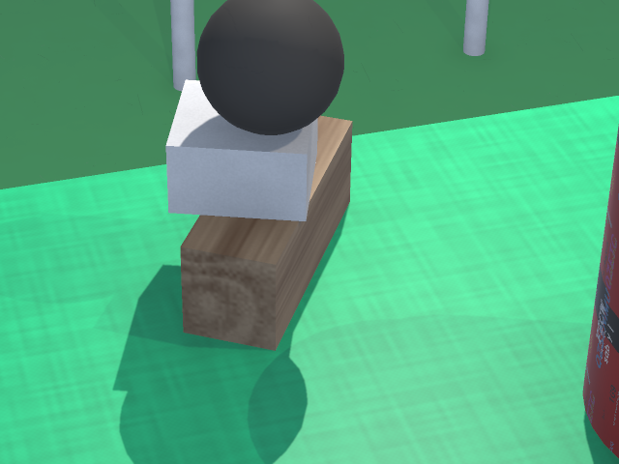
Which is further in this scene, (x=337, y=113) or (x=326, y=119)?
(x=337, y=113)

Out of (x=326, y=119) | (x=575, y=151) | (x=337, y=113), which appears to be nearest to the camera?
(x=326, y=119)

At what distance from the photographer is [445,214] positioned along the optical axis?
579mm

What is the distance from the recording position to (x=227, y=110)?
496 millimetres

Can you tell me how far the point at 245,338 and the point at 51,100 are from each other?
165.4cm

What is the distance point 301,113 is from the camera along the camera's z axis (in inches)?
19.47

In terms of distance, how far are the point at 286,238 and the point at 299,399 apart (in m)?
0.05

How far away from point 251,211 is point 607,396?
12.0cm

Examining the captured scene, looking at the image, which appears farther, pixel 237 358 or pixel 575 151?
pixel 575 151

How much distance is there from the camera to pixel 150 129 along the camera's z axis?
2.08m

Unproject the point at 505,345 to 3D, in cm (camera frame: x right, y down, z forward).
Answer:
(5.9, 3.4, 52.2)

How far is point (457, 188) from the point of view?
592 millimetres

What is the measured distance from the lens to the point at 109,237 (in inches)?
22.26

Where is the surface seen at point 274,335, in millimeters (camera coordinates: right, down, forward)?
(-10, 31, 516)

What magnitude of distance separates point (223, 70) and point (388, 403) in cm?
10.6

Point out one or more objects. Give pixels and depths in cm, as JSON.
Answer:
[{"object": "block", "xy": [236, 165], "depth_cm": 50.9}]

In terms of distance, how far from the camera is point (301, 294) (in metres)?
0.54

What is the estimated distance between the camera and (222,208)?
1.700 ft
